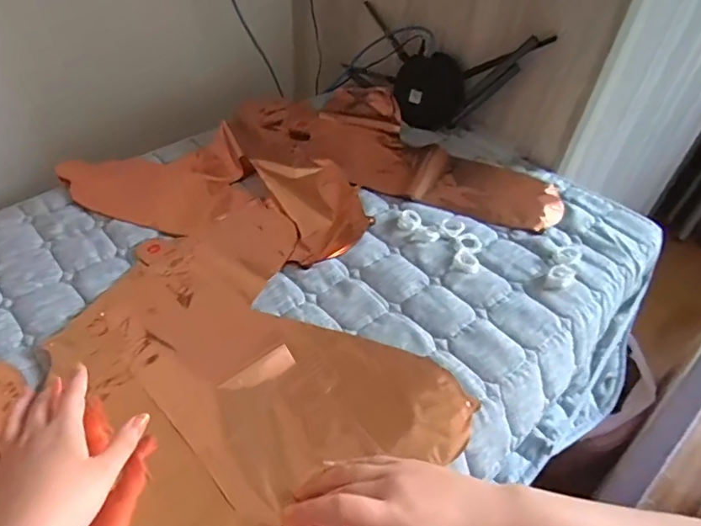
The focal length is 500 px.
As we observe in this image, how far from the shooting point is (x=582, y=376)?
78.5 cm

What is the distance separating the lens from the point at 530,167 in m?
0.751

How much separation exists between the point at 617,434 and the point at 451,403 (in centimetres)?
81.2

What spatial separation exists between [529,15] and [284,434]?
60.4 centimetres

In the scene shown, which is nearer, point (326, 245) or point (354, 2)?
point (326, 245)

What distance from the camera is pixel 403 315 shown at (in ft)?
1.795

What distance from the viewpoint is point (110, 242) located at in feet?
1.916

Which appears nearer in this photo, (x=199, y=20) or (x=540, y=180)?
(x=540, y=180)

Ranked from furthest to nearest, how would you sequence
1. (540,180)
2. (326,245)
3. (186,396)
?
(540,180) → (326,245) → (186,396)

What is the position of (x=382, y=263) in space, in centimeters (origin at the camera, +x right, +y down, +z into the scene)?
(3.6, 0.1, 59.7)

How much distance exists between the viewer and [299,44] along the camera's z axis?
3.242 feet

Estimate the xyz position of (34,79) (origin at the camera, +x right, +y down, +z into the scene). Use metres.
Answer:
(-0.532, -0.309, 0.797)

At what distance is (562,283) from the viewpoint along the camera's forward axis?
0.597 metres

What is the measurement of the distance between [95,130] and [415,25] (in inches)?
23.02

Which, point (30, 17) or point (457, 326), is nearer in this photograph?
point (457, 326)

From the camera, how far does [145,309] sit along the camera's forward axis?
20.45 inches

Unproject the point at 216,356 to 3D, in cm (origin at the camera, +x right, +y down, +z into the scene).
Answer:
(-13.4, 9.3, 49.1)

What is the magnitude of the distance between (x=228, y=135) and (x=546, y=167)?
0.463 meters

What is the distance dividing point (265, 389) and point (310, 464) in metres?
0.082

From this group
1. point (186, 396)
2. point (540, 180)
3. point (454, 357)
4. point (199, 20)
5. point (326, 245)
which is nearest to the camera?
point (186, 396)

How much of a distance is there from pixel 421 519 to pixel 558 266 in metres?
0.364

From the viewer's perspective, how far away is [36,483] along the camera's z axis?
13.38 inches

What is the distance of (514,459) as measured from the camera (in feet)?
2.236
